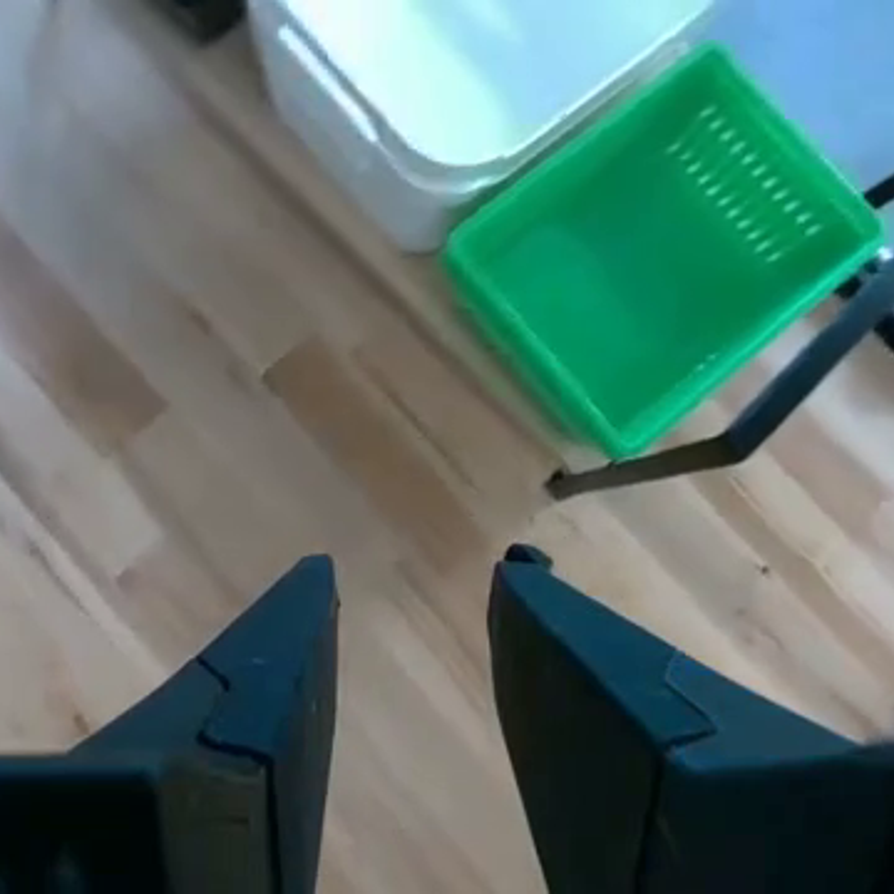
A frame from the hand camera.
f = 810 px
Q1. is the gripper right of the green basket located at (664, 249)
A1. No.

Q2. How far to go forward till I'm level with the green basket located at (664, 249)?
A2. Around 0.304 m forward.

